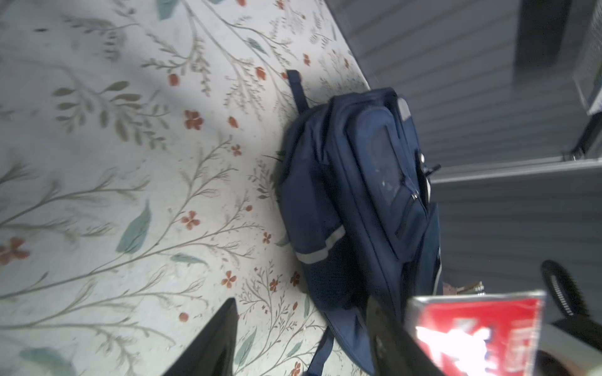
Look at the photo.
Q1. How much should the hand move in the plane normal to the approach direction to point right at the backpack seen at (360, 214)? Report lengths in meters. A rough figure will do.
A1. right by 0.06 / down by 0.04

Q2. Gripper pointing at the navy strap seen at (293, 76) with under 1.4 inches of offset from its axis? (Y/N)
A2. N

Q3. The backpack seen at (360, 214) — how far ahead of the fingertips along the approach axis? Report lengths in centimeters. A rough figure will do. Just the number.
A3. 13

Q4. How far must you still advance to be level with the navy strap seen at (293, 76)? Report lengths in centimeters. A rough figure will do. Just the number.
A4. 26

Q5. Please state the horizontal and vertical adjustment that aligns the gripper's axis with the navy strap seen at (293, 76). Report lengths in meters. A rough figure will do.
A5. left by 0.01 / up by 0.09

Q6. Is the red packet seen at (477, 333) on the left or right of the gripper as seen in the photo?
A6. right

